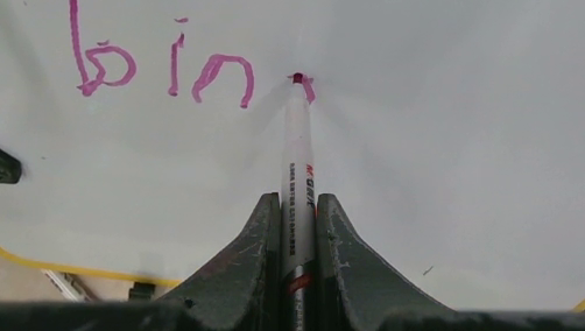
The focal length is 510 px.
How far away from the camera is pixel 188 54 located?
180 millimetres

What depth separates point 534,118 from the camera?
0.626 feet

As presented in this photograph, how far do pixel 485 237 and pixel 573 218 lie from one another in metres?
0.042

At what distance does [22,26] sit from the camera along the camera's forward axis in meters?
0.177

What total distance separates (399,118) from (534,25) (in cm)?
5.9

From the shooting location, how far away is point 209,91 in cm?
19.3

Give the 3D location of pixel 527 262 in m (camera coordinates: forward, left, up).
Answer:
(0.267, -0.126, -0.052)

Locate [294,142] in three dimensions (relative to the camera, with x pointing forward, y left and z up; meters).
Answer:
(0.156, -0.001, 0.007)

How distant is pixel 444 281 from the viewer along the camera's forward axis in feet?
0.940

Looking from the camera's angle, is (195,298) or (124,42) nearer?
(195,298)

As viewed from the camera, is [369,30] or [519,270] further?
[519,270]

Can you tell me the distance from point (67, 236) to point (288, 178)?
0.613ft

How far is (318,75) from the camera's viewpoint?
183mm

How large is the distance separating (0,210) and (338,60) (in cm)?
19.8

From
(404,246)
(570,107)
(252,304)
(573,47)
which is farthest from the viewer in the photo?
(404,246)

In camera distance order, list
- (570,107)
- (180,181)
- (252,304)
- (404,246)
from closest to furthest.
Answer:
(252,304) → (570,107) → (180,181) → (404,246)

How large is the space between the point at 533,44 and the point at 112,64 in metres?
0.150

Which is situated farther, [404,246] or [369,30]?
[404,246]

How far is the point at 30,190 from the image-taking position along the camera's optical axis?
25.0 cm

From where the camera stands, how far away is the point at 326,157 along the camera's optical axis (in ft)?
0.708

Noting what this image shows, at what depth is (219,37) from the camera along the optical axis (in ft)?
0.571

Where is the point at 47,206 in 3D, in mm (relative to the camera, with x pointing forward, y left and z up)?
(260, 123, -20)

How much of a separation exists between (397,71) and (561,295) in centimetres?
19.8
